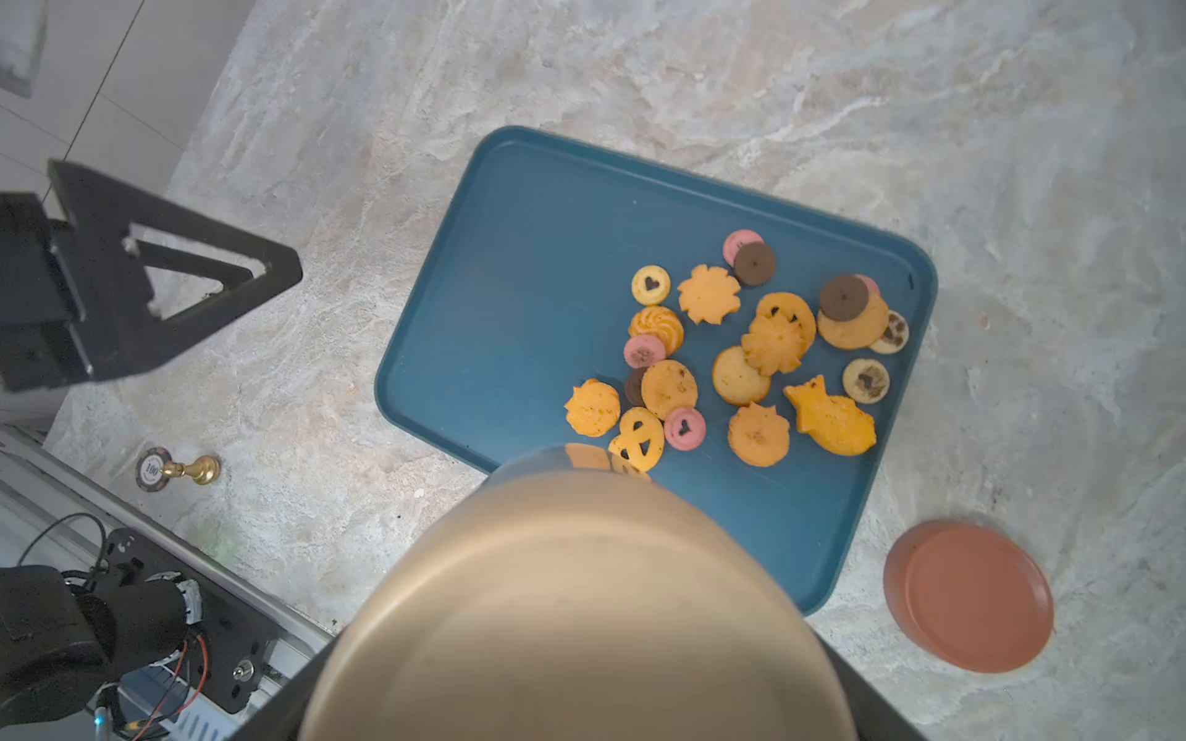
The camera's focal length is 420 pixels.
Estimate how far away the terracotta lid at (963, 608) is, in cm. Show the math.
Real size: about 8.3 cm
Edges: (946, 661), (991, 530)
Size in pixels = sqrt((991 - 946)^2 + (661 - 530)^2) = 139 px
Depth = focal length * real size / size in pixels = 420 * 8.3 / 139 = 25.1 cm
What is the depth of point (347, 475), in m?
0.37
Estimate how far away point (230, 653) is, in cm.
35.4
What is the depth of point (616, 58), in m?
0.38
